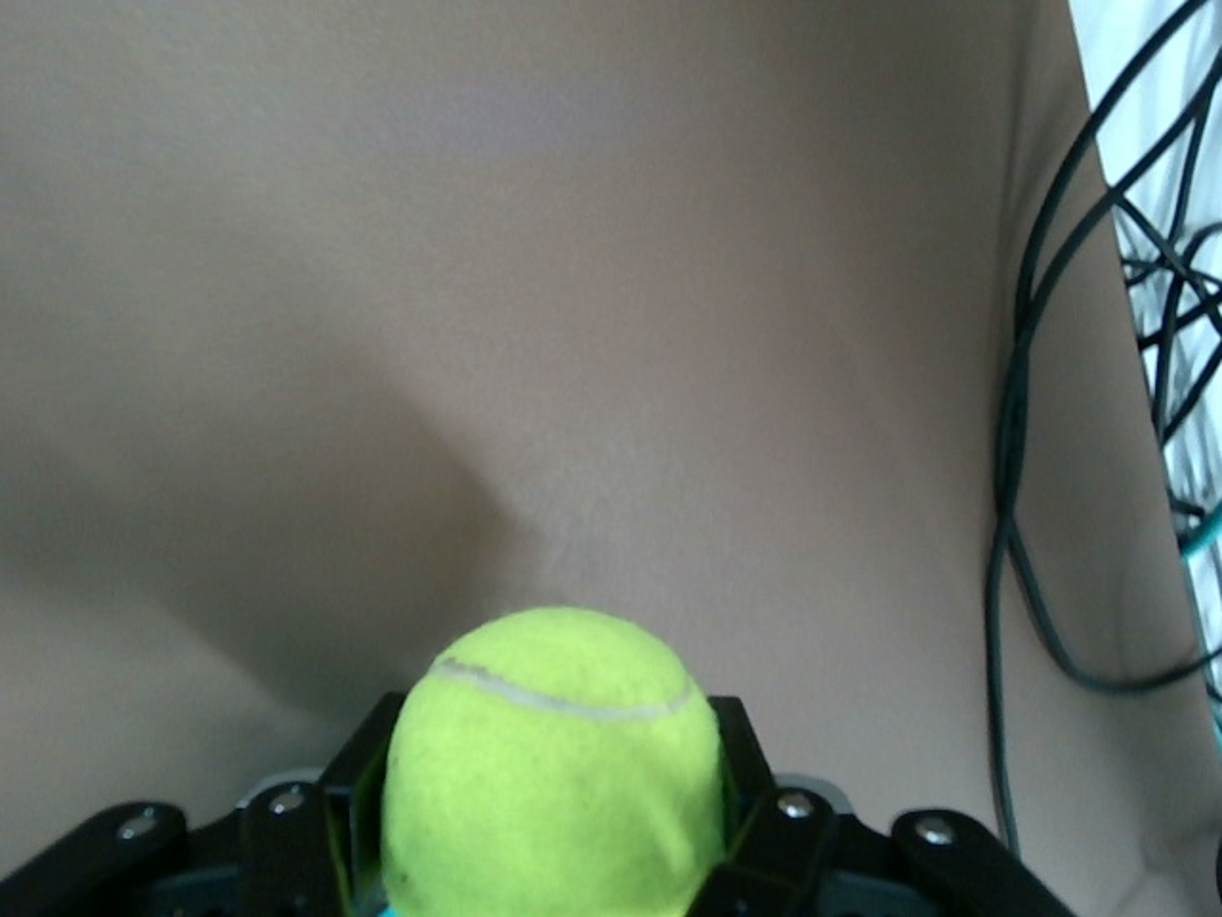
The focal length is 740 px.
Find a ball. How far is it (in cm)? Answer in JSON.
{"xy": [554, 788], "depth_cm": 11.6}
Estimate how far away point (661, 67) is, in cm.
17.6
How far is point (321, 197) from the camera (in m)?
0.15
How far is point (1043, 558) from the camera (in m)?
0.29
